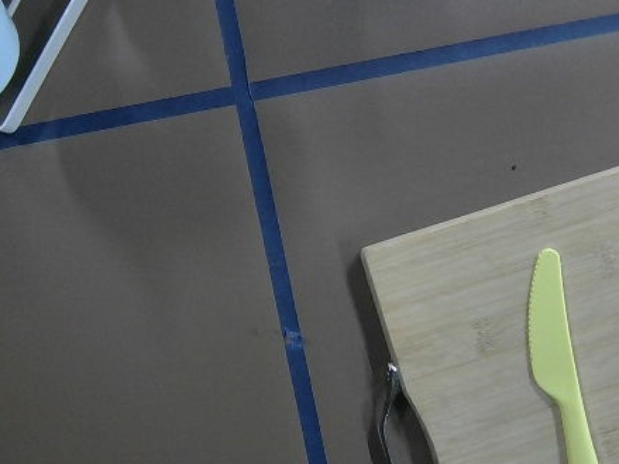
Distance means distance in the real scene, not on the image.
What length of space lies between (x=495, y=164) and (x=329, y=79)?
0.330 ft

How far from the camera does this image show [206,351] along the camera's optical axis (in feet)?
1.15

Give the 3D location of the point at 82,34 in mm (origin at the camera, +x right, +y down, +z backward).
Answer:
(-119, -103, -350)

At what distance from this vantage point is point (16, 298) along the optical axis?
34.9cm

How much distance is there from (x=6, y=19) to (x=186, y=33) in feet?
0.35

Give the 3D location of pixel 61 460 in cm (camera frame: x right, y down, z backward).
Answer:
(-13.0, 12.0, -34.9)

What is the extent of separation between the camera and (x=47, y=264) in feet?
1.15

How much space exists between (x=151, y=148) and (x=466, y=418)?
8.58 inches

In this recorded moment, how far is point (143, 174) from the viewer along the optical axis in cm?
35.0

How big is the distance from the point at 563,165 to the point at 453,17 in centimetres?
10.0

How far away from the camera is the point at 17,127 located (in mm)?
349

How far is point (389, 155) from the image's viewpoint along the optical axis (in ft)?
1.15

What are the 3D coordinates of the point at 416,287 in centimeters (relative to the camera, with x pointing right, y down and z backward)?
(5.6, 2.9, -34.0)

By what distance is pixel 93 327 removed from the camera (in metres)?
0.35

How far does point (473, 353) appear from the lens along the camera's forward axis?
1.117ft

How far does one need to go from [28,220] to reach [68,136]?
49 mm

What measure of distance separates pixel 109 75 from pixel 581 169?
0.26 m

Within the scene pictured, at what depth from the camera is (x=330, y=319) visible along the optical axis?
1.154 feet
